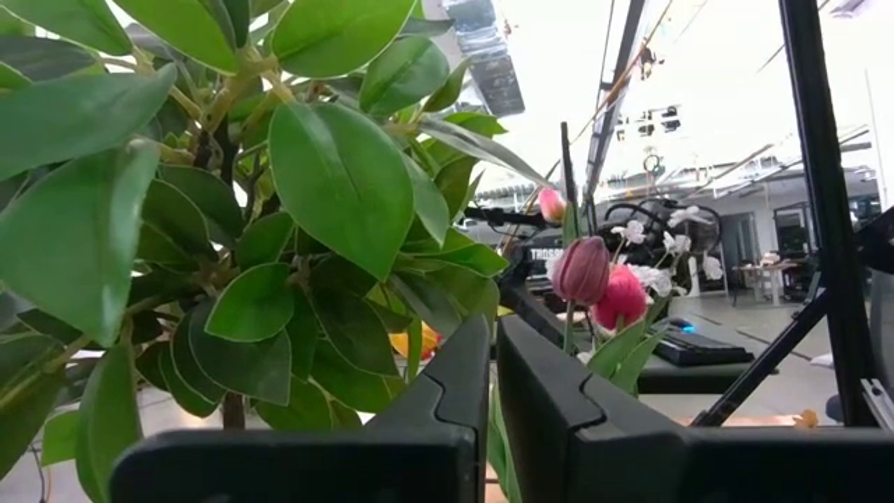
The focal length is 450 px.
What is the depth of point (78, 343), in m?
0.11
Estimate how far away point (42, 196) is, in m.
0.07
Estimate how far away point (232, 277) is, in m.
0.12
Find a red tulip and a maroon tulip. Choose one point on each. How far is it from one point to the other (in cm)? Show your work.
Red tulip: at (622, 301), depth ≈ 31.8 cm
Maroon tulip: at (579, 278), depth ≈ 30.7 cm
Offset across the image ≈ 3.7 cm
Depth offset = 31.8 - 30.7 = 1.1 cm
Total distance = √(offset across the image² + depth offset²) = √(3.7² + 1.1²) = 3.9 cm
